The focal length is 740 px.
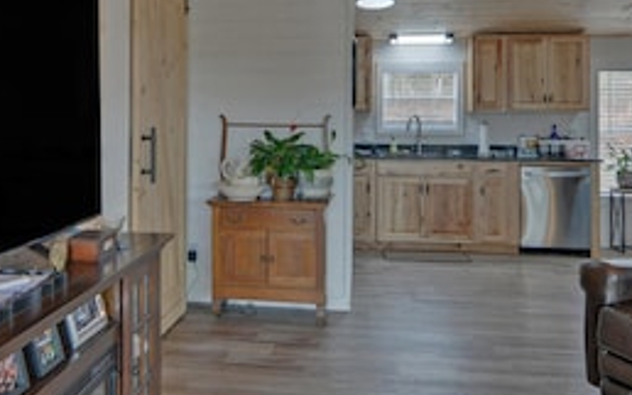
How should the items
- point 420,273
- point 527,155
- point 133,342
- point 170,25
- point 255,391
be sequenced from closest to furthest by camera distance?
point 133,342 → point 255,391 → point 170,25 → point 420,273 → point 527,155

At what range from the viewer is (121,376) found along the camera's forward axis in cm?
242

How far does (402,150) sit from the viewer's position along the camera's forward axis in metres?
7.68

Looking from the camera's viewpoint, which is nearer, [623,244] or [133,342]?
[133,342]

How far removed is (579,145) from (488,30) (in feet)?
4.78

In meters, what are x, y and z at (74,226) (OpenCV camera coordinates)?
(-0.85, 0.10, 2.52)

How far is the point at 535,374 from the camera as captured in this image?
3872mm

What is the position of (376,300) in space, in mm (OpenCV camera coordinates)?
(391, 702, 5308)

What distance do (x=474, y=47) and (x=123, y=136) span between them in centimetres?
456

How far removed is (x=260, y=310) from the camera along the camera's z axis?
492cm

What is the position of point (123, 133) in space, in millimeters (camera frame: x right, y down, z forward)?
(-1017, -337, 3764)

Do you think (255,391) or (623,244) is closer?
(255,391)

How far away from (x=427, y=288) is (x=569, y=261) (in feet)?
6.05

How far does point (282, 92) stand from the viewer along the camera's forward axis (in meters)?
4.90

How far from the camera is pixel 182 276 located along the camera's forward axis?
4.68 m

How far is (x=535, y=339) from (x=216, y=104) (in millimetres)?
2445

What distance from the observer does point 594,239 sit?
708 centimetres

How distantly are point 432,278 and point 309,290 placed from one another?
170cm

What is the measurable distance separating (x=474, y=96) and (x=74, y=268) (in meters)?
5.75

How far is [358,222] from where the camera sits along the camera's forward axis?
7229 mm

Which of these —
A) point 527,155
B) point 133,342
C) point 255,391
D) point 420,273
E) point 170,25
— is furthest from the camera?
point 527,155

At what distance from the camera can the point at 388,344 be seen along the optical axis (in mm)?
4290
